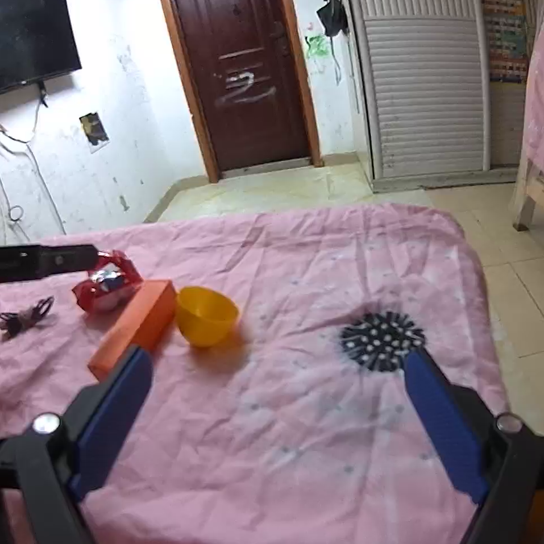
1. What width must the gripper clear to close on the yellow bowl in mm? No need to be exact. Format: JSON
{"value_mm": 42}
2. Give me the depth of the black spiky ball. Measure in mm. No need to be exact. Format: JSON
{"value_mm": 199}
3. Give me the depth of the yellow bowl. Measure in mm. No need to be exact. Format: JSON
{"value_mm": 223}
